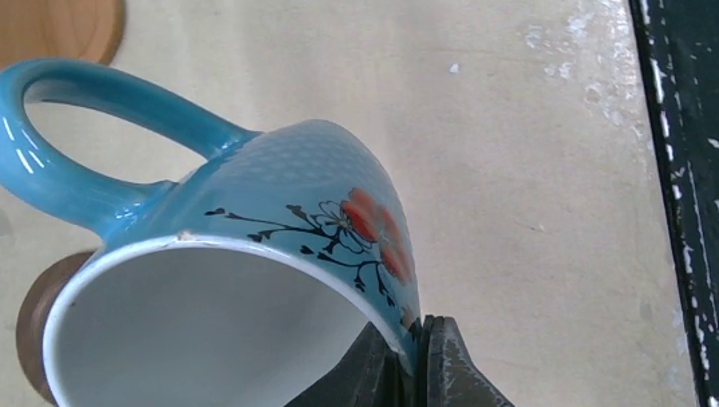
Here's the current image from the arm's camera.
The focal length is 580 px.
Looking at this photo, what's the depth of the blue cup @ column 272, row 210, in centimeters? -> 12.3
For this photo, is the spot at column 212, row 218 or the spot at column 581, row 396 closer to the camera? -> spot at column 212, row 218
Which sits further from the lens, the spot at column 533, row 138 or the spot at column 371, row 311? -> spot at column 533, row 138
Please report the distance between the lens and the spot at column 196, row 220. Use centimeters. -> 11.8
distance camera the spot at column 496, row 178
Use centimeters. -> 30.1
Range to the spot at column 583, row 335, in centimeters? -> 28.3
